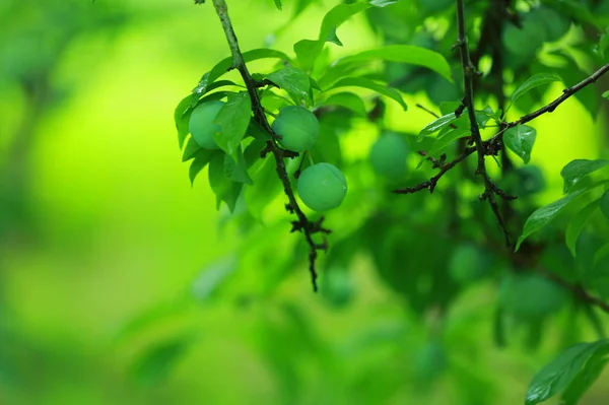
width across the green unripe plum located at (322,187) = 29 mm
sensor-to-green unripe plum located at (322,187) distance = 756 mm
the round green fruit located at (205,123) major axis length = 26 mm
